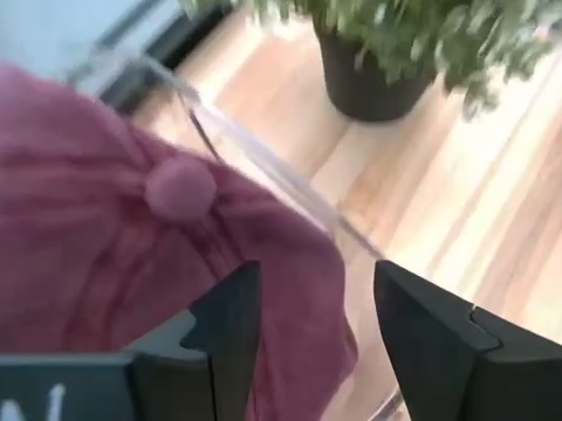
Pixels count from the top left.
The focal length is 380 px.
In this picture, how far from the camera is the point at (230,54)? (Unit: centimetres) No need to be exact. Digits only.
29

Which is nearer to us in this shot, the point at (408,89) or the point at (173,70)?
point at (408,89)

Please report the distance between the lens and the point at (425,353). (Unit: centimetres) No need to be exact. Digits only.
7

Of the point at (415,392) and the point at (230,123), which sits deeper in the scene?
point at (230,123)

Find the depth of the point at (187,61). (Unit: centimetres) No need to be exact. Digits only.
29

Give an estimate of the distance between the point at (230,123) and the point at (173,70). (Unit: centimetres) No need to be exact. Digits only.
7

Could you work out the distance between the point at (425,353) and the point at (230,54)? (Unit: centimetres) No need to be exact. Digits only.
27

